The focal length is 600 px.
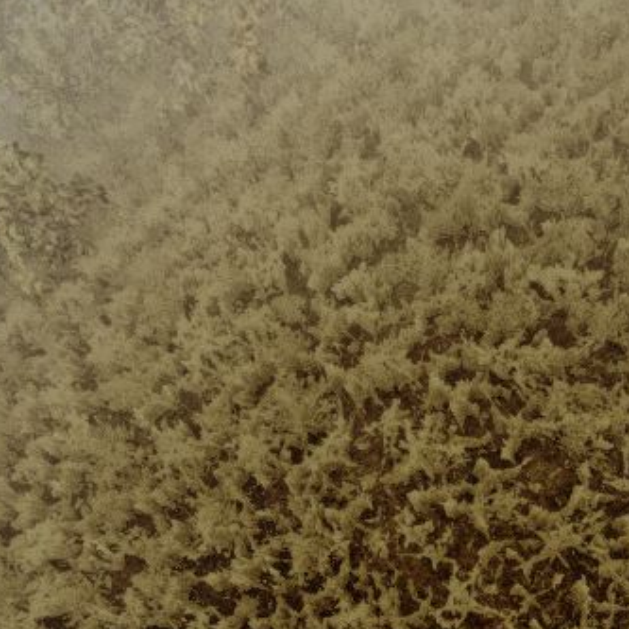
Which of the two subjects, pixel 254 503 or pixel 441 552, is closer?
pixel 441 552

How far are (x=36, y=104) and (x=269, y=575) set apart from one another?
29.0 feet

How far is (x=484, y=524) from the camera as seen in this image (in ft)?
15.9

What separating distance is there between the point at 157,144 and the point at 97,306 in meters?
3.01

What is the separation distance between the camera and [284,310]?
275 inches

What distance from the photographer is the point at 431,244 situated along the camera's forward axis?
691cm

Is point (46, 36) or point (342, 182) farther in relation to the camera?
point (46, 36)

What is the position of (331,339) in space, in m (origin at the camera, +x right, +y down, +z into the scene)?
(0.20, 0.31, 6.66)

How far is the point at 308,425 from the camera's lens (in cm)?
611

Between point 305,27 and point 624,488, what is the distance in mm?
8387

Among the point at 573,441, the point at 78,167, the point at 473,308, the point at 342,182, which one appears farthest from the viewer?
the point at 78,167

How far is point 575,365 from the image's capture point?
554 centimetres

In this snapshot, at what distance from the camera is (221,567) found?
209 inches

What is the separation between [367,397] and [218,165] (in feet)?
13.5

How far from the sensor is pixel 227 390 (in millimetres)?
6665

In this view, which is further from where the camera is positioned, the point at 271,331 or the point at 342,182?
the point at 342,182

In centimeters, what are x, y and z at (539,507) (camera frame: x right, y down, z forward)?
(196, 169, 499)

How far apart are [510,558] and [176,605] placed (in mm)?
3033

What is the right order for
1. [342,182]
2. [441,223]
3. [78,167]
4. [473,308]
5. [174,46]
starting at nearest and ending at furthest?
1. [473,308]
2. [441,223]
3. [342,182]
4. [78,167]
5. [174,46]

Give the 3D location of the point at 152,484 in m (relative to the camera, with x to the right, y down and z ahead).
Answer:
(-1.74, 1.86, 6.37)

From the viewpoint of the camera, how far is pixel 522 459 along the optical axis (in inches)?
208

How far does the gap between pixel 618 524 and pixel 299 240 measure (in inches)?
185

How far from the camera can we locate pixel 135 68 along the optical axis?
10.5 metres
